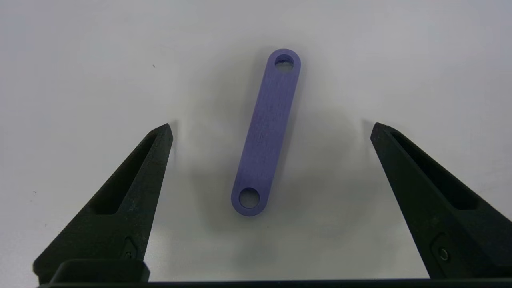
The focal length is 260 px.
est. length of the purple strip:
9 cm
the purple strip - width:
2 cm
